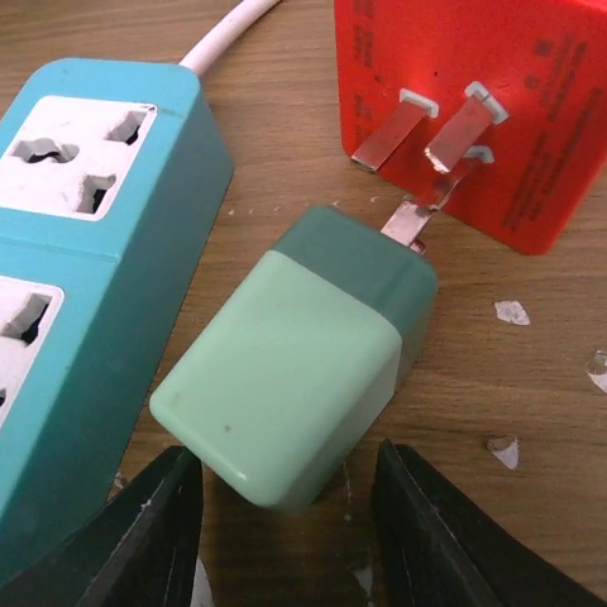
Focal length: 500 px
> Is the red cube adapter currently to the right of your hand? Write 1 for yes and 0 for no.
1
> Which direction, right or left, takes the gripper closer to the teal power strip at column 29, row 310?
left
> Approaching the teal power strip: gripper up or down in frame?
up
